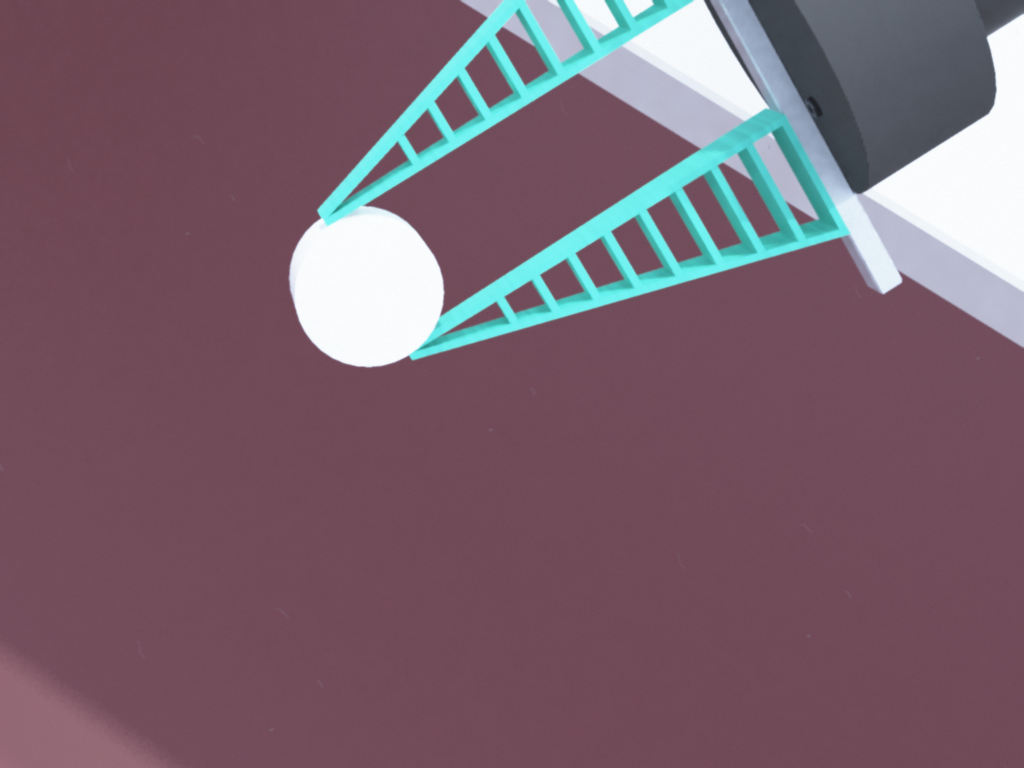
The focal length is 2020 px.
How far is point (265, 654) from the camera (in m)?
1.179
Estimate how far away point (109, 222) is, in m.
1.285
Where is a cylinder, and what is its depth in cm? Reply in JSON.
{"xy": [366, 287], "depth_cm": 44.0}
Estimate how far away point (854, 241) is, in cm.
46.1
